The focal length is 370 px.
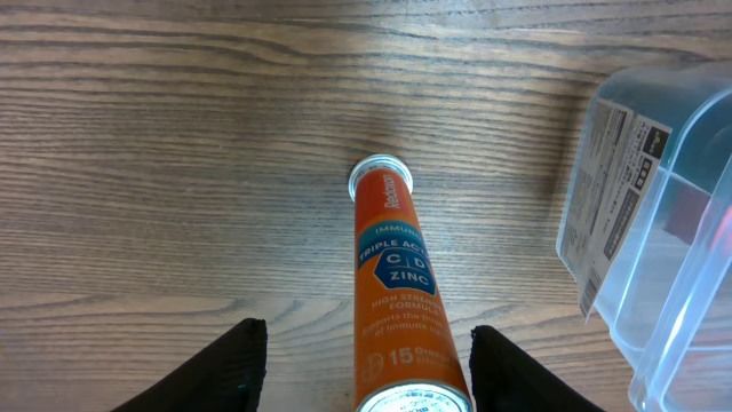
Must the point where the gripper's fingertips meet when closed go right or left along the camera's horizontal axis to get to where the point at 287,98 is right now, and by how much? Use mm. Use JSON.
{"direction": "left", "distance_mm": 39}

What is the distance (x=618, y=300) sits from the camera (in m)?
0.159

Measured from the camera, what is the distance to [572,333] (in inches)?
10.18

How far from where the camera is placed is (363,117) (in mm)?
187

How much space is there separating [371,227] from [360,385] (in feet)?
0.206

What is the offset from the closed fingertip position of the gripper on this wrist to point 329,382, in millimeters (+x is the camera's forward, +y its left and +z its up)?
(183, 28, -98)

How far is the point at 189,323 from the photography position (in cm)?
24.9

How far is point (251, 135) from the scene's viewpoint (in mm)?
191

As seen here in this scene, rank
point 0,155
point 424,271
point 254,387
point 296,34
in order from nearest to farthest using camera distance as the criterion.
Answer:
point 254,387
point 424,271
point 296,34
point 0,155

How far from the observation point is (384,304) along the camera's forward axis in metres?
0.101

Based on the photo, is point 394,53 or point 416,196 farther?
point 416,196

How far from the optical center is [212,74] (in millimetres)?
177

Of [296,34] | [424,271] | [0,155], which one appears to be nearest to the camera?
[424,271]

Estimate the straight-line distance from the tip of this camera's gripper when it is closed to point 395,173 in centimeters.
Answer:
10.6

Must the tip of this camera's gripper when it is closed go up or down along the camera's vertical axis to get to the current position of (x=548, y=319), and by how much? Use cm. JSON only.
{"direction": "down", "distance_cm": 4.3}

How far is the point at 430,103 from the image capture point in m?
0.185

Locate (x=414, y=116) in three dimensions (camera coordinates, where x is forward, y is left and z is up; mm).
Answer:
(187, -23, 46)

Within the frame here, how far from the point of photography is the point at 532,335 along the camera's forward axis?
259 mm

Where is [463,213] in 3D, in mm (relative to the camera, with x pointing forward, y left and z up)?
(213, -55, -3)

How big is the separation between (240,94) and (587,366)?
30.0 centimetres

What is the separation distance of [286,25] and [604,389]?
0.337m

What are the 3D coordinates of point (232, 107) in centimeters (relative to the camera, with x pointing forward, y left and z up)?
(18.4, 6.7, 5.0)

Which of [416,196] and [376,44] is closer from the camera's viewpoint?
[376,44]

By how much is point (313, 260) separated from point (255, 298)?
0.049 meters

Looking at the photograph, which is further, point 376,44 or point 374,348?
point 376,44

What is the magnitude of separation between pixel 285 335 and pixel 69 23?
0.209 metres

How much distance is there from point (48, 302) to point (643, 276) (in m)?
0.332
